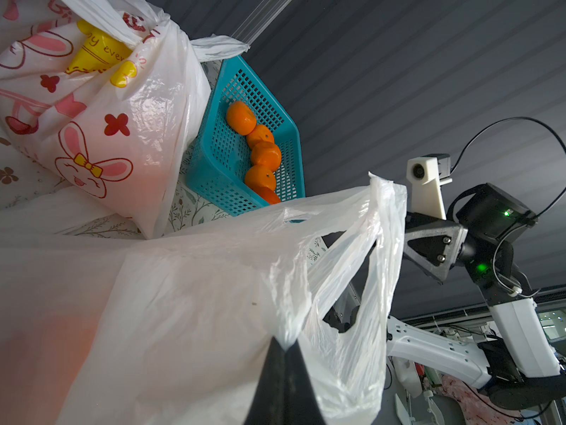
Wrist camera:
Q: Could you check which is nearer to the camera, point (493,272) or point (250,152)?
A: Point (493,272)
Q: the camera and point (548,221) more than 150 cm apart? Write 1 for yes and 0 for no.
A: 0
Q: If I'm looking through this camera, how far away is point (268,182) (cm)?
A: 52.8 cm
